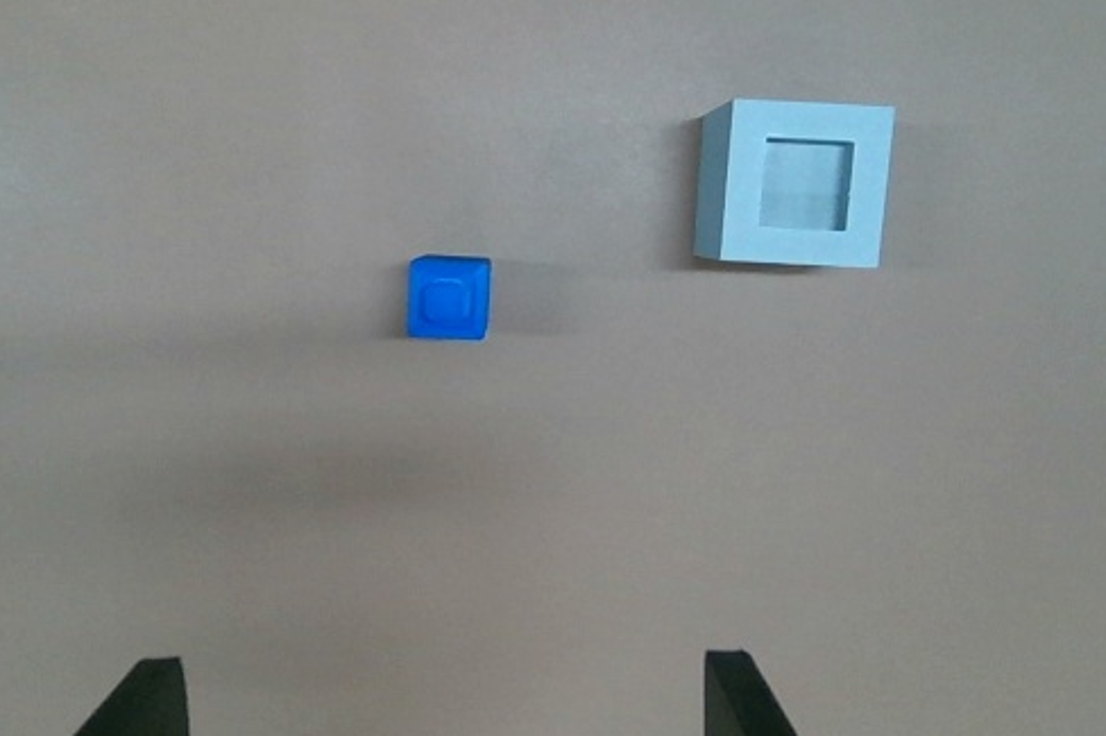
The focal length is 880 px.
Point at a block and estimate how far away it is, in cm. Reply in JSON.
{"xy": [794, 170], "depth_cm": 49.3}
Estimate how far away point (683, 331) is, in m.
0.581
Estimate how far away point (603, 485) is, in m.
0.597
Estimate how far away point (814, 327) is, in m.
0.580
